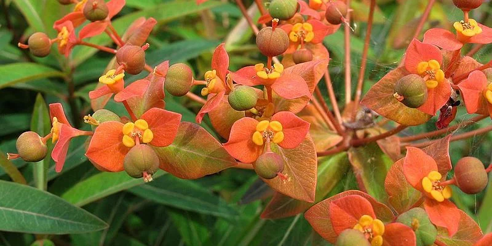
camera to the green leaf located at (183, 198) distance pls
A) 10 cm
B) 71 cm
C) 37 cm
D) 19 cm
D) 19 cm
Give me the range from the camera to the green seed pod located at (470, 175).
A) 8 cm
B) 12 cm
B) 12 cm
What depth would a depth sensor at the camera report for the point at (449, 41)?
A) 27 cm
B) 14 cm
B) 14 cm
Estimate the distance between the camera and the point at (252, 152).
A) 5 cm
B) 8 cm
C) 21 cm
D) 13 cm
D) 13 cm
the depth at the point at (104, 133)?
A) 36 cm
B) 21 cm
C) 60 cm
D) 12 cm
D) 12 cm
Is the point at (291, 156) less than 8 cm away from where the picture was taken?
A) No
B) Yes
A) No
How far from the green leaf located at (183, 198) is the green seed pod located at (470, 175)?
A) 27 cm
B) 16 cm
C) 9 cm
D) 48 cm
C) 9 cm
